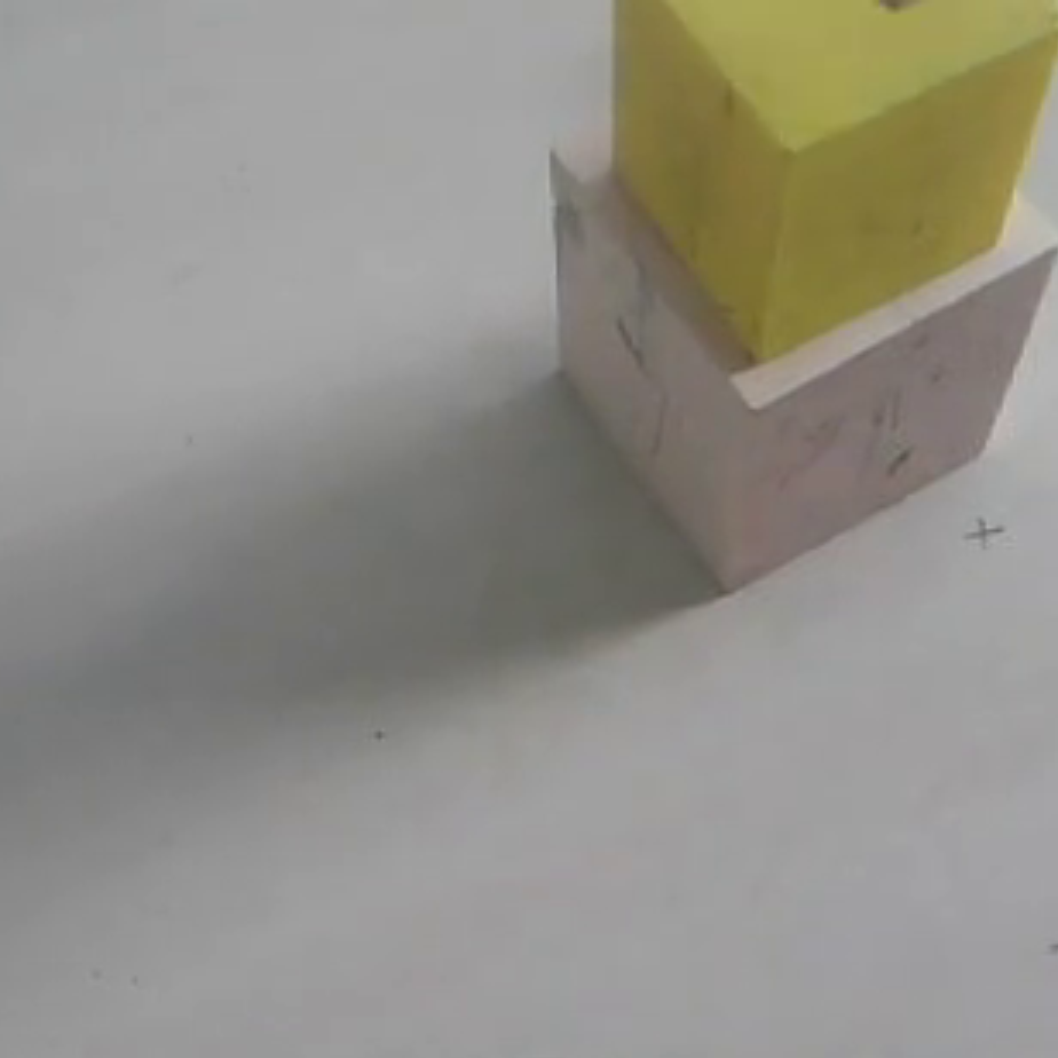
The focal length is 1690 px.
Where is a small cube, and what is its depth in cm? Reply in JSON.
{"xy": [826, 152], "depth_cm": 29.7}
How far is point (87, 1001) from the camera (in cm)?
37.5
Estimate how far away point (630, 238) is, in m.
0.360
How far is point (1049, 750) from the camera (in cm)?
39.4
